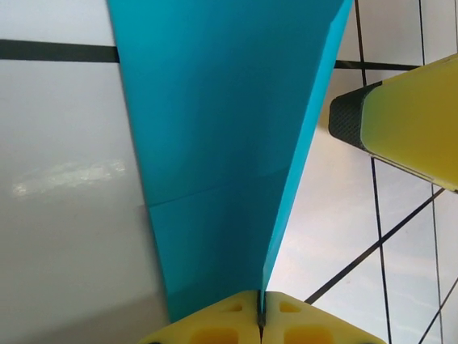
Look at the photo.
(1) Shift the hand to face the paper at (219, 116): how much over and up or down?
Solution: Left: 1.2 cm; up: 5.1 cm.
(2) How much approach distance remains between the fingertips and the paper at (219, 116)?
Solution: Roughly 2.1 cm.
